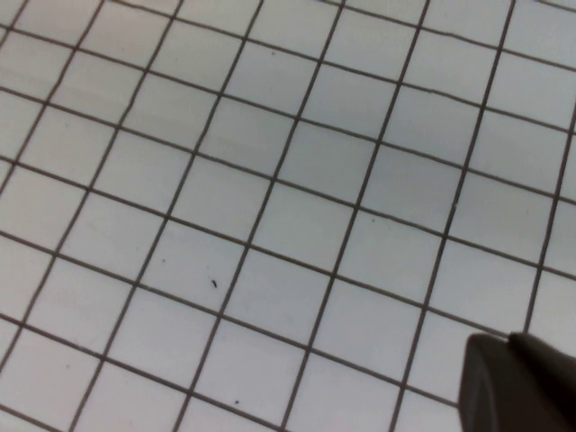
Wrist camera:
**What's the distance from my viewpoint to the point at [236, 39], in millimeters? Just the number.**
373

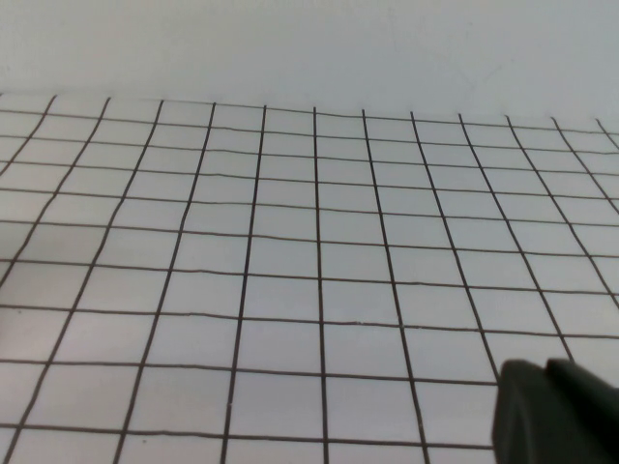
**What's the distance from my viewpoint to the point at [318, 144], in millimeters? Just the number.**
530

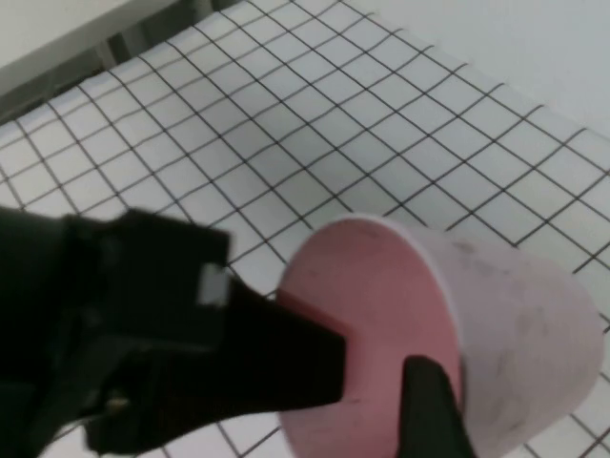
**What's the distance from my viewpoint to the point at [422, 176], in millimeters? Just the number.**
533

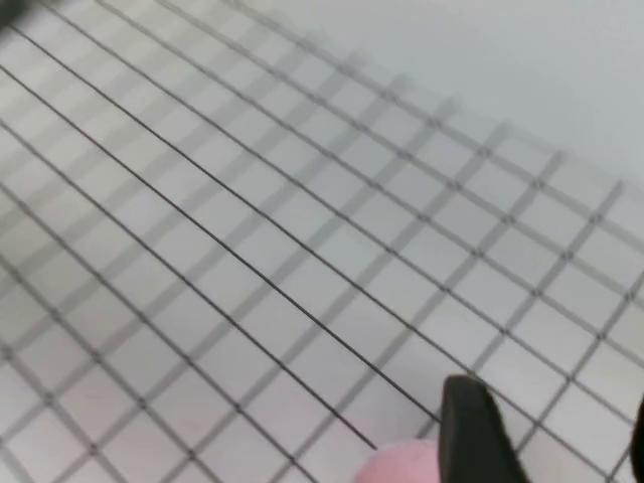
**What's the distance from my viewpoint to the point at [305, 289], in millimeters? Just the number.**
441

